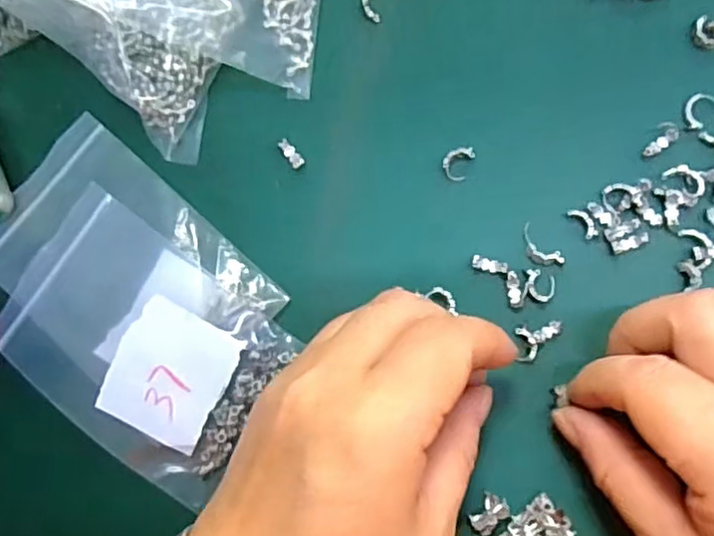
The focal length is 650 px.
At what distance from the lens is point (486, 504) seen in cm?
24.1

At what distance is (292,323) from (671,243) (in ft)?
0.482

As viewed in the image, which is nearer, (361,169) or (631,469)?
(631,469)

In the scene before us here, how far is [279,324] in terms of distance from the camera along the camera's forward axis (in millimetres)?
256

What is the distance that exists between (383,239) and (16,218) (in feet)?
0.521

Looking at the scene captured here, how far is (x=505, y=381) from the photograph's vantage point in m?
0.251

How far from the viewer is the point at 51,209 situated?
27.2 cm

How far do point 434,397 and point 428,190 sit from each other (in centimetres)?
10.4

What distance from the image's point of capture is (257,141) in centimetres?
27.0

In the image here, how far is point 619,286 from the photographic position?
24.5 cm

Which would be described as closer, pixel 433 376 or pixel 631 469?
pixel 433 376

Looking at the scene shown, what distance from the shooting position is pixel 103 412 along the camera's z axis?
25.6 cm

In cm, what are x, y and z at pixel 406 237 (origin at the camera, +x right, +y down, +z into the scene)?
(2.0, -1.2, 25.7)

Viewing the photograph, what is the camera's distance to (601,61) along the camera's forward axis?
0.256 meters

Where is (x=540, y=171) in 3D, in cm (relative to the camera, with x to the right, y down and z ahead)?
(7.1, -3.7, 25.2)

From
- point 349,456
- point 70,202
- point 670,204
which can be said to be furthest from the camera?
point 70,202

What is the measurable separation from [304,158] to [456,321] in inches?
4.21

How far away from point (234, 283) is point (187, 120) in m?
0.073

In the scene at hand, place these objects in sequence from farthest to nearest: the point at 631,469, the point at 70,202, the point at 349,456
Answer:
the point at 70,202
the point at 631,469
the point at 349,456

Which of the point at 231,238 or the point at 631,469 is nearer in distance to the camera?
the point at 631,469

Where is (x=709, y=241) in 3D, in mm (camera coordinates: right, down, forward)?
(130, -10, 240)

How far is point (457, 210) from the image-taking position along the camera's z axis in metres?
0.255

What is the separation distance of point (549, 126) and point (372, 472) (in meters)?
0.157
